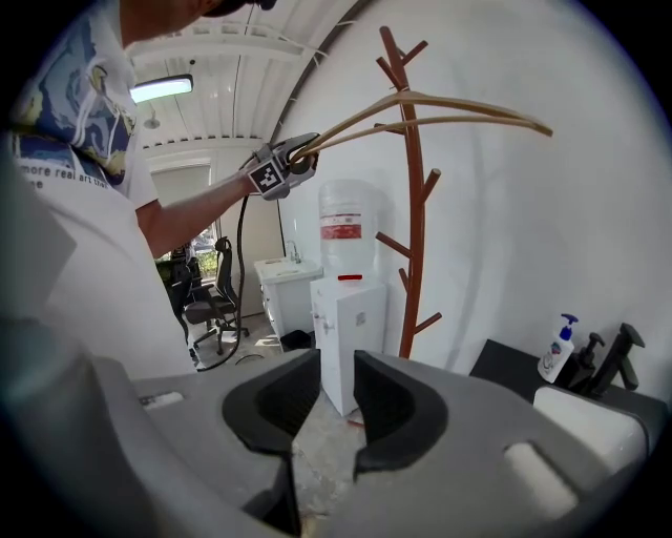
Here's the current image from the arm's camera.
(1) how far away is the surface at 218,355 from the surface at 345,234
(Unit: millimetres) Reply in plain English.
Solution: Roughly 1744 millimeters in a straight line.
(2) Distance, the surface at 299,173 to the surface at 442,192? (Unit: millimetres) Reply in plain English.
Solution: Around 468 millimeters.
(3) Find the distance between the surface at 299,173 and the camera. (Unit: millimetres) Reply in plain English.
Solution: The camera is 279 millimeters from the surface at 299,173.
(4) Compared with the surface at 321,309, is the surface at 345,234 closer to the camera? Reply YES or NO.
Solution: YES
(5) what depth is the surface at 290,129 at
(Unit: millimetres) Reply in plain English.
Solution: About 1572 millimeters.
